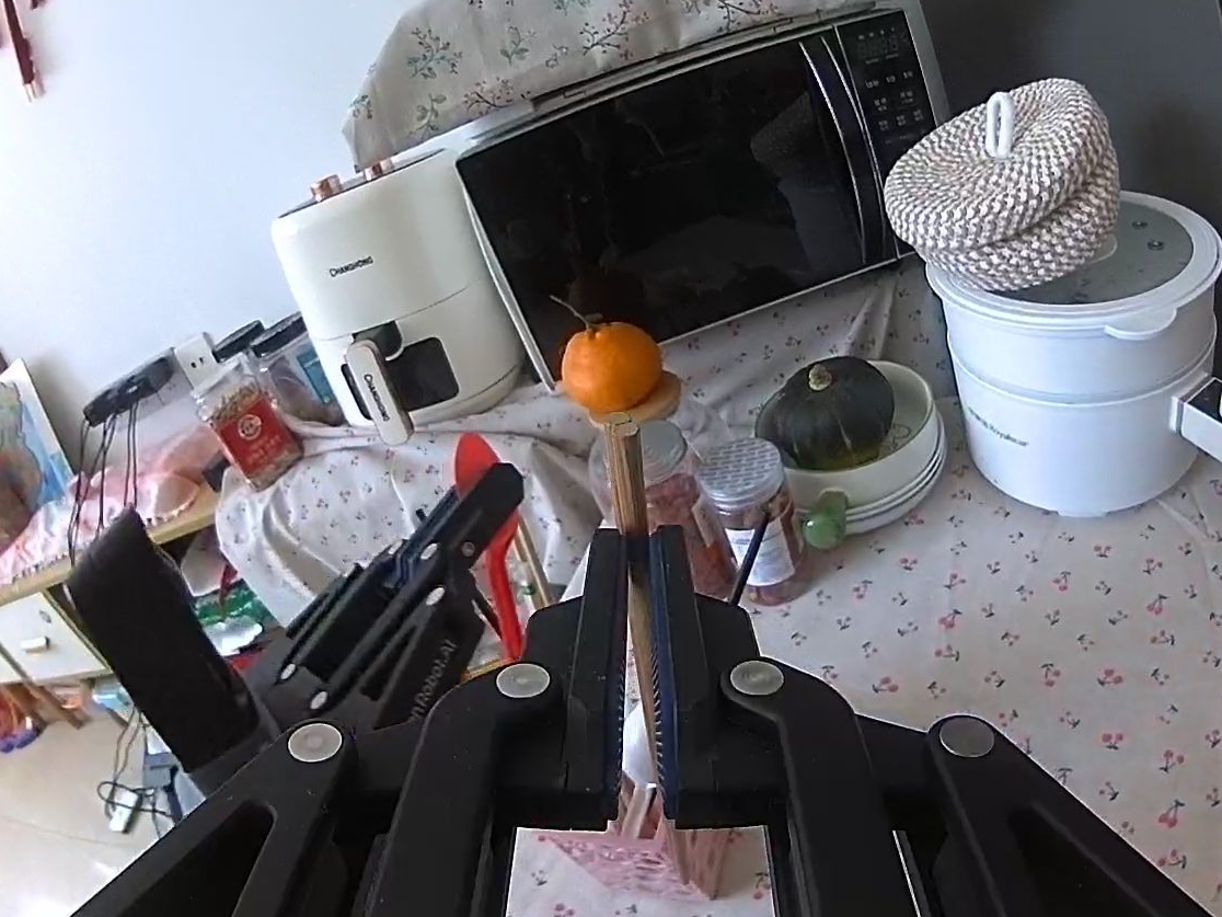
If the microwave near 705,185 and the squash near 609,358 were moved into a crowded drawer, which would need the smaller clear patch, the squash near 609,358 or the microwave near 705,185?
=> the squash
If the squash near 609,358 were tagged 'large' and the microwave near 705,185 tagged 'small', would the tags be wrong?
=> yes
